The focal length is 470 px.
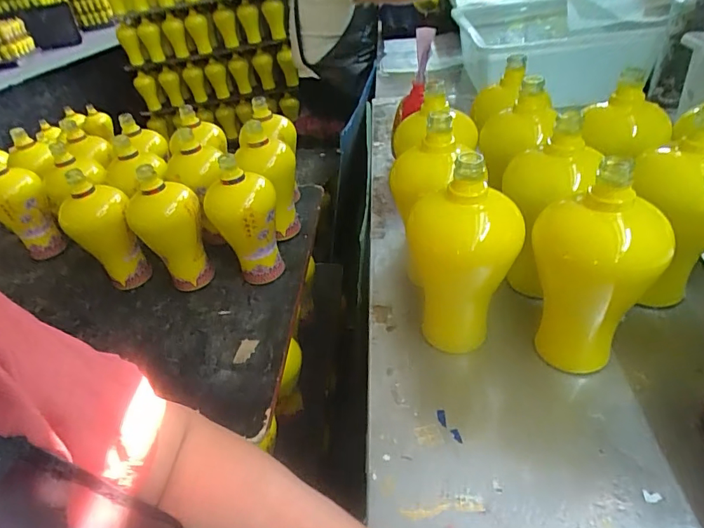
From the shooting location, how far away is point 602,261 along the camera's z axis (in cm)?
39.2

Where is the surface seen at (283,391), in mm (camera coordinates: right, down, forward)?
(-110, 202, 731)

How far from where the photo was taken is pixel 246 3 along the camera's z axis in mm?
1411

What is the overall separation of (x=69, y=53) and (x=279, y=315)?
1765mm

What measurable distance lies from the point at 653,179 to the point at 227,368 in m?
0.534

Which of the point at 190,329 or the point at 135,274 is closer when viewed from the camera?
the point at 190,329

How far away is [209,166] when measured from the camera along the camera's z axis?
30.32 inches

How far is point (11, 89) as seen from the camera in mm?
1787

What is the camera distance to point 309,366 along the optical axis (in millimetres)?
919

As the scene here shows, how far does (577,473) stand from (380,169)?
0.589m

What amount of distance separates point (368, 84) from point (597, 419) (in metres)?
0.921

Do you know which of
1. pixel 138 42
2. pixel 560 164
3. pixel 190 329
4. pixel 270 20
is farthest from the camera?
pixel 138 42

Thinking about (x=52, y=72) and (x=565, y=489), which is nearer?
(x=565, y=489)

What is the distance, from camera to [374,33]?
1.303 m

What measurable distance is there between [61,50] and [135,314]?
5.411ft

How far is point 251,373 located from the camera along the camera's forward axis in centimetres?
60.0

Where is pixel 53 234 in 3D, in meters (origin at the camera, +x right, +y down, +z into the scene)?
(-0.571, -0.057, 0.872)

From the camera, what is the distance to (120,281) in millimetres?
762

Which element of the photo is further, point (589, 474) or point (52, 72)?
point (52, 72)

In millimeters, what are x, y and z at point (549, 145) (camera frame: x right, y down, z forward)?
(196, -117, 471)

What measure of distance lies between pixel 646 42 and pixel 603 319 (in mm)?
733

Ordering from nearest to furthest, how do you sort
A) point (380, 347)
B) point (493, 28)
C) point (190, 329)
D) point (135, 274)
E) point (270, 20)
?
1. point (380, 347)
2. point (190, 329)
3. point (135, 274)
4. point (493, 28)
5. point (270, 20)

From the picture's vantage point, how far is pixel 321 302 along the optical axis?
1.168m
